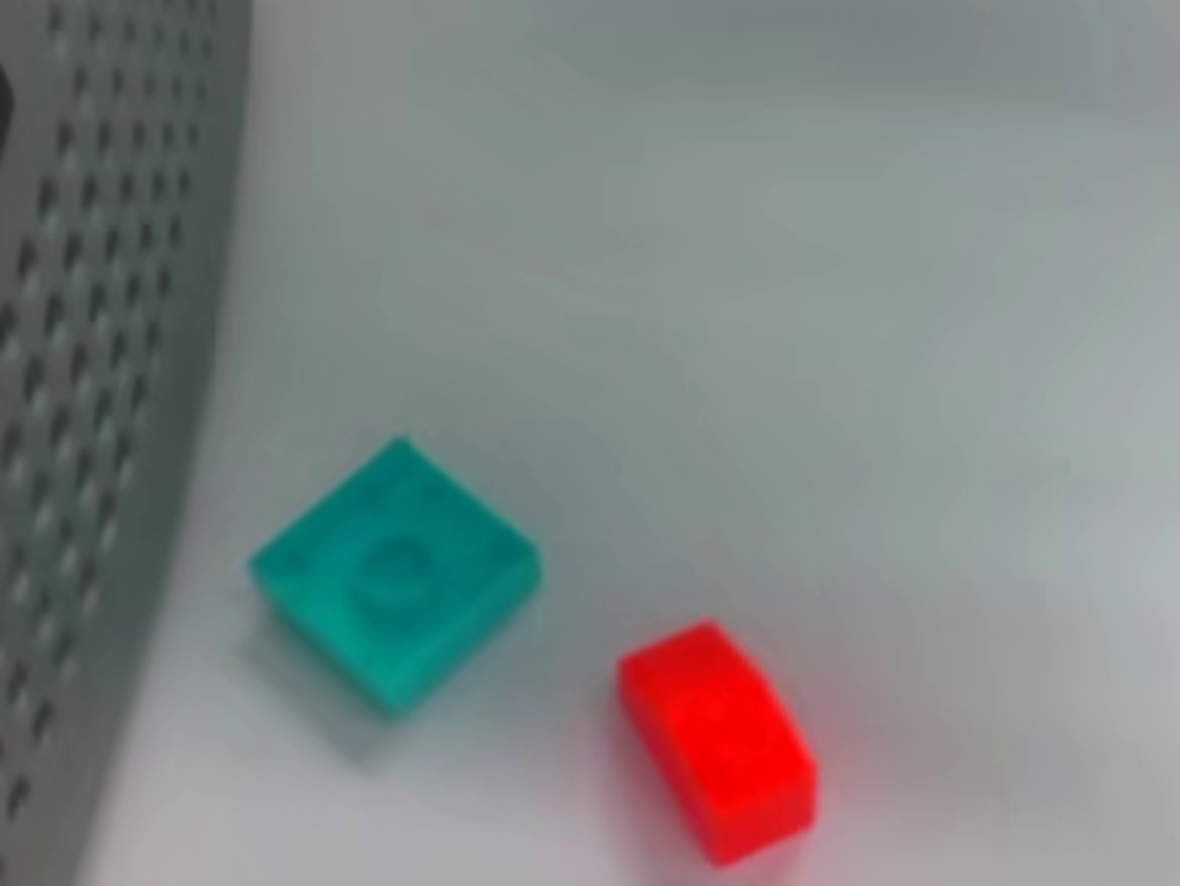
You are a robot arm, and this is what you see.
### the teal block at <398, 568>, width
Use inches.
Approx. 1.4 inches.

